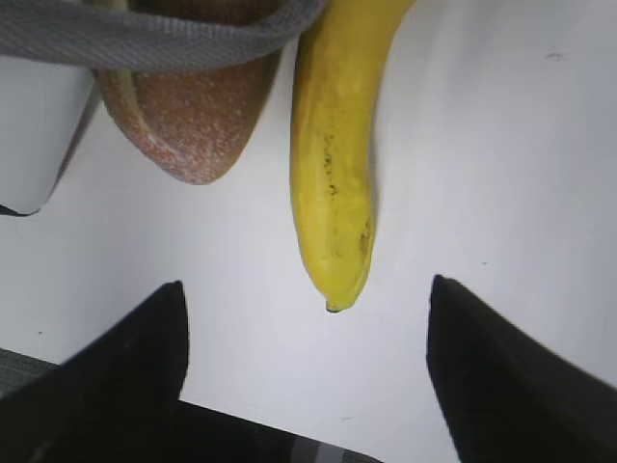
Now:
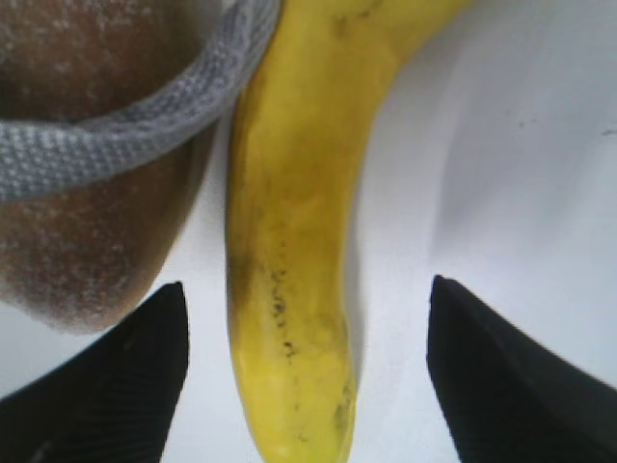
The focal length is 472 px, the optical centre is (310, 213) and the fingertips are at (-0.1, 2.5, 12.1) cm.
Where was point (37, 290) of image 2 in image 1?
[192, 136]
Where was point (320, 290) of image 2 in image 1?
[354, 151]
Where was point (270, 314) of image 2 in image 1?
[322, 165]
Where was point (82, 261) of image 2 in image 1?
[220, 118]
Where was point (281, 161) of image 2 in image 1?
[334, 63]
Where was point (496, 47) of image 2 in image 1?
out of view
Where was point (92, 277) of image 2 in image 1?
[223, 129]
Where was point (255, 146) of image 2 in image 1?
[318, 52]
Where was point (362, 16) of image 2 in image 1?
out of view
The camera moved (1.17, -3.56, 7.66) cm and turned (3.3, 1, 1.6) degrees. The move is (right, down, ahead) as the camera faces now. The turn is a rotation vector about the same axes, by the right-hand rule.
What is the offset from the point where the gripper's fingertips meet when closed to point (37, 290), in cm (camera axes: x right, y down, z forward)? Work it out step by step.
In image 1: (192, 136)
Lens distortion: small
Corrected for the turn = (192, 136) rotated by (-3.3, -1, -1.6) degrees = (182, 167)
Parallax in x = 182 - 37 = 145 px
Pixels from centre = 182 - 310 = -128 px
Depth = (focal length * move right - pixels from centre * move ahead) / parallax = (472 * 1.17 - (-128) * 7.66) / 145 = (552.24 - (-980.48)) / 145 = 1532.72 / 145 = 10.6 cm
Right of the camera = (x - centre x) * depth / focal length = (37 - 310) * 10.6 / 472 = -6.1 cm
Down from the camera = (y - centre y) * depth / focal length = (290 - 213) * 10.6 / 472 = 1.7 cm
From the fingertips = (right, down, depth) - fingertips = (-6.1, 1.7, 10.6) - (-0.1, 2.5, 12.1) = (-6.0, -0.8, -1.5) cm
Is that point where the fingertips would close? no
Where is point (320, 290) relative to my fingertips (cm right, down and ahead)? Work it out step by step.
In image 1: (354, 151)
Lens distortion: small
Corrected for the turn = (354, 151) rotated by (-3.3, -1, -1.6) degrees = (344, 177)
Parallax in y = 177 - 290 = -113 px
Pixels from centre = 177 - 213 = -36 px
Depth = (focal length * move down - pixels from centre * move ahead) / parallax = (472 * (-3.56) - (-36) * 7.66) / (-113) = (-1680.32 - (-275.76)) / (-113) = -1404.56 / (-113) = 12.4 cm
Right of the camera = (x - centre x) * depth / focal length = (320 - 310) * 12.4 / 472 = 0.3 cm
Down from the camera = (y - centre y) * depth / focal length = (290 - 213) * 12.4 / 472 = 2.0 cm
From the fingertips = (right, down, depth) - fingertips = (0.3, 2.0, 12.4) - (-0.1, 2.5, 12.1) = (0.4, -0.5, 0.3) cm
Is that point where the fingertips would close? yes
